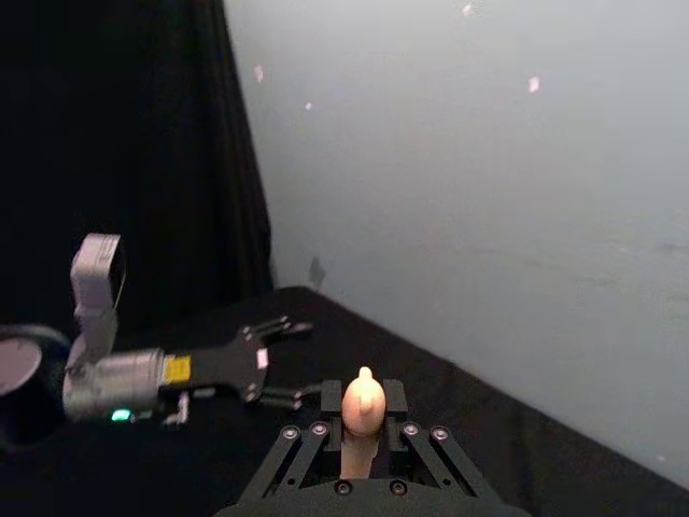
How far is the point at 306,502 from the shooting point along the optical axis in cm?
9.6

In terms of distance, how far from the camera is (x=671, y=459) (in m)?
0.388

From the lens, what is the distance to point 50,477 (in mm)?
452

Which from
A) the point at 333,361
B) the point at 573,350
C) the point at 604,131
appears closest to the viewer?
the point at 604,131

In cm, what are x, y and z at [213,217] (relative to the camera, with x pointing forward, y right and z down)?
(100.0, -30.3, -9.9)

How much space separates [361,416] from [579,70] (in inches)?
14.56

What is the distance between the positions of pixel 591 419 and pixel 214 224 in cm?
83.6

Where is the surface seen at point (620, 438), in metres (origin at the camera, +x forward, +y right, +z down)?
(0.423, 0.280, 0.181)

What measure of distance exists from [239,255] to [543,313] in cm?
72.3

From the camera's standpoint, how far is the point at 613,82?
347 mm

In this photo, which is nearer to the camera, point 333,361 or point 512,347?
point 512,347

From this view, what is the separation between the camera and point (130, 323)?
93.6 cm

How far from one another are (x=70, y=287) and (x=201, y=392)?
0.644 m

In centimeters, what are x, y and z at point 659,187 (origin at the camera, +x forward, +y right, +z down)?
(34.1, 25.7, -5.8)

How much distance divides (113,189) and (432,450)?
917 mm

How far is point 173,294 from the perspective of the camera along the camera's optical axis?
98.1cm

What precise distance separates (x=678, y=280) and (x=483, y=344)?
0.784ft

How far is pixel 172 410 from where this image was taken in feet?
1.269

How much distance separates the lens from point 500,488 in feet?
1.287

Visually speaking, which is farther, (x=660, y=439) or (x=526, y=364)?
(x=526, y=364)

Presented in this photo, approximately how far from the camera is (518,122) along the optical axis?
1.398 ft

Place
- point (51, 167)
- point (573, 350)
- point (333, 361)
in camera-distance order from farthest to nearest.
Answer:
point (51, 167) > point (333, 361) > point (573, 350)
